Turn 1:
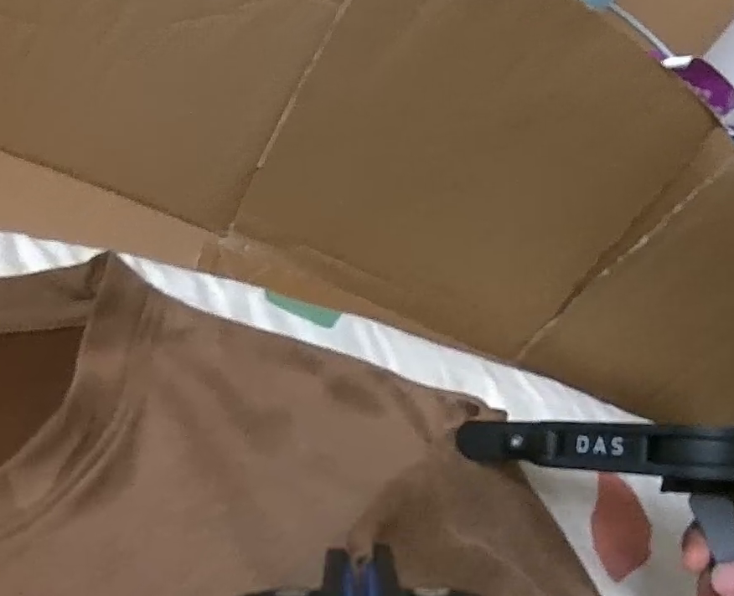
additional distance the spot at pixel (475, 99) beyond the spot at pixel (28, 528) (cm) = 18.2
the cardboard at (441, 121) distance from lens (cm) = 34.5
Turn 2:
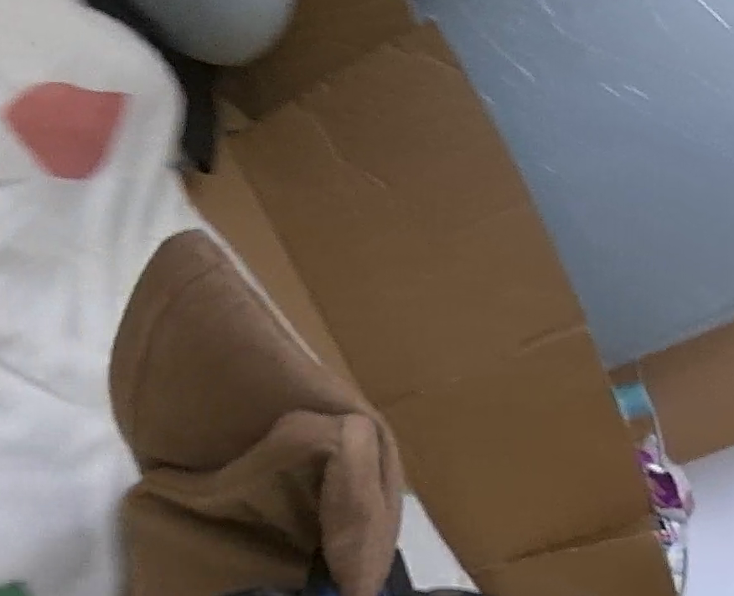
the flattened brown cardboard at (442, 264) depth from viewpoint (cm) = 55.5
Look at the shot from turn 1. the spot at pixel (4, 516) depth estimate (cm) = 15.1
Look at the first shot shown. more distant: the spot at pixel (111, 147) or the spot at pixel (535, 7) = spot at pixel (111, 147)
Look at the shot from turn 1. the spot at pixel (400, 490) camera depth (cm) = 24.0
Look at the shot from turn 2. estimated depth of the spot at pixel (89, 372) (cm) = 28.4
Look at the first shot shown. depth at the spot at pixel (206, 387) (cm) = 22.5
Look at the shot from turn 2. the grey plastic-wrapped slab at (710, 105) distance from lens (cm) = 48.1
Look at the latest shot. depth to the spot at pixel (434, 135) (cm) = 52.8
